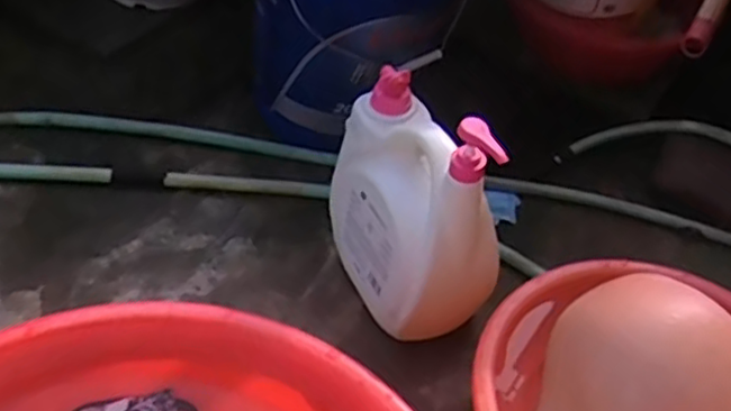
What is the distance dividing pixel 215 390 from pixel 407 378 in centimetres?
25.2

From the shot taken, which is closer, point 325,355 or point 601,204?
point 325,355

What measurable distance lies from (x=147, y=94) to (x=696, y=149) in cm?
82.9

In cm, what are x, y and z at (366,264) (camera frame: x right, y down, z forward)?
(0.1, 7.2, 90.8)

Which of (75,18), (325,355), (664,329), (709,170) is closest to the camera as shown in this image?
(664,329)

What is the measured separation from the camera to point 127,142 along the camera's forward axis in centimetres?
110.3

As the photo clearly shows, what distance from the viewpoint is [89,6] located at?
127.5cm

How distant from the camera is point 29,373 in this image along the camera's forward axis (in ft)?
2.220

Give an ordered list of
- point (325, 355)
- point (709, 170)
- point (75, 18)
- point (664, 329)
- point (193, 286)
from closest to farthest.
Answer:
point (664, 329) < point (325, 355) < point (193, 286) < point (709, 170) < point (75, 18)

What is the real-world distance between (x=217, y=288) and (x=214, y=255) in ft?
0.170

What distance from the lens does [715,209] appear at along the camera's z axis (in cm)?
109.5

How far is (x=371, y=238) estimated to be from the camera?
2.891 ft

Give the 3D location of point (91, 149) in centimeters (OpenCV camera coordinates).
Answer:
(-39.5, -8.0, 107.7)

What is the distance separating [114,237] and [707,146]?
0.830 metres

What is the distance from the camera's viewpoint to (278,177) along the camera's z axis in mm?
1078

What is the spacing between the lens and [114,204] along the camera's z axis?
3.376 feet

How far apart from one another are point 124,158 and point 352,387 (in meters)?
0.587

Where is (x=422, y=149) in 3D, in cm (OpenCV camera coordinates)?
(6.2, -6.1, 81.1)

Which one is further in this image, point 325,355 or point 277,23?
point 277,23

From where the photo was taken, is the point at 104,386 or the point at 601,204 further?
the point at 601,204

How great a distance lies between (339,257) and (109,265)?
29.8 cm

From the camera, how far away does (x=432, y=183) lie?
0.792 meters

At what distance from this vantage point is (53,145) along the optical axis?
1.077 metres
